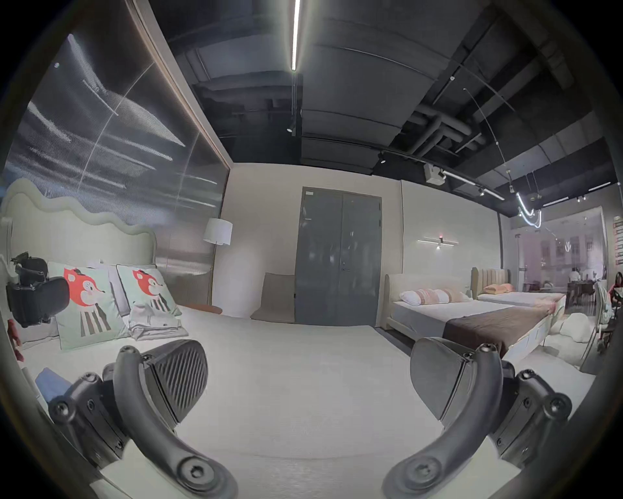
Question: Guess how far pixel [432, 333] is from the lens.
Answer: Around 1.607 m

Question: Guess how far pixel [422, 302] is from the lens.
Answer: Around 2.370 m

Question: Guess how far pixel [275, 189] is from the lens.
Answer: Around 3.051 m

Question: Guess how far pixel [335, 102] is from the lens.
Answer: Around 1.650 m

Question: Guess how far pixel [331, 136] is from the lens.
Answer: Around 2.306 m

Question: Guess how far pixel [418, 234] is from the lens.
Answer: Around 3.126 m

